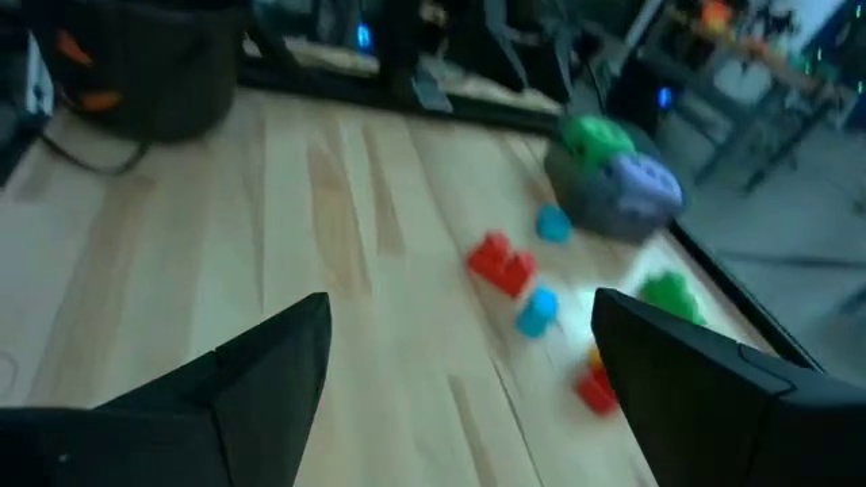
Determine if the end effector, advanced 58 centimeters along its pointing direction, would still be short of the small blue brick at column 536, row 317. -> nope
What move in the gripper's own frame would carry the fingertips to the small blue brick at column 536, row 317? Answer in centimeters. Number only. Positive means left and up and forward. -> (-8.1, -14.1, 23.6)
